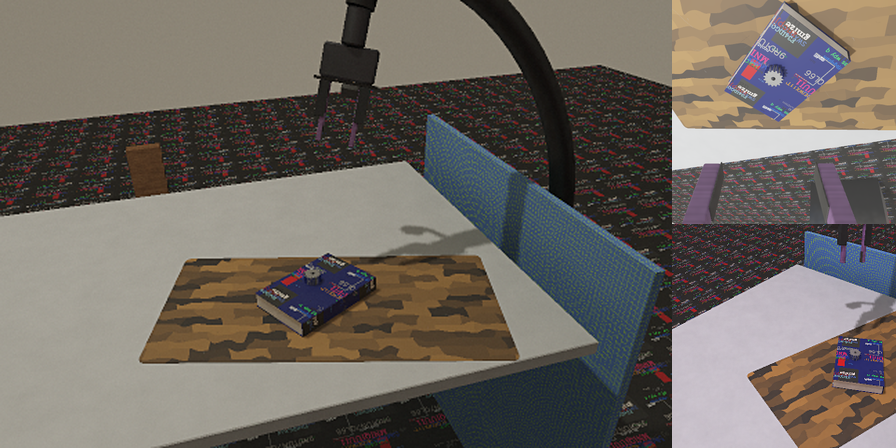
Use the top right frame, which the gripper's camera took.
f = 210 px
In camera coordinates, the gear at (774, 75) has a depth of 36 centimeters.
The gear at (774, 75) and the book at (797, 59) are 5 centimeters apart.
For the book at (797, 59) versus the surface at (757, 126), the deeper object is the surface at (757, 126).
From the lens, the surface at (824, 148) is about 58 centimeters away.
When the surface at (729, 33) and the surface at (801, 106) are compared by camera distance, the farther is the surface at (801, 106).
